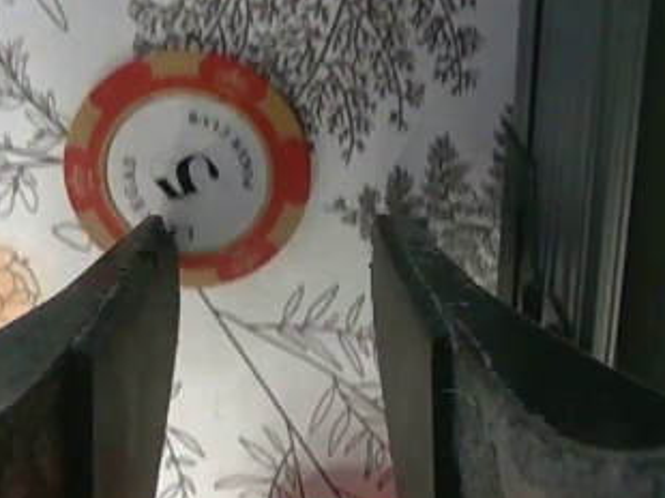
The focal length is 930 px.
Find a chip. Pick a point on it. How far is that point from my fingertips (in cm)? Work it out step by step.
Where the fingertips would meet: at (274, 238), depth ≈ 14.9 cm
Chip: at (185, 134), depth ≈ 14.9 cm
Ahead = object depth - fingertip depth = 14.9 - 14.9 = 0.0 cm
Right of the fingertips ≈ -1.4 cm
Down from the fingertips ≈ -1.7 cm
Straight-line distance = √(ahead² + right² + down²) = √(0.0² + (-1.4)² + (-1.7)²) = 2.2 cm
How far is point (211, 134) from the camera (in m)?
0.15
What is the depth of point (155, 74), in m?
0.15
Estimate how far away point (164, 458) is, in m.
0.17
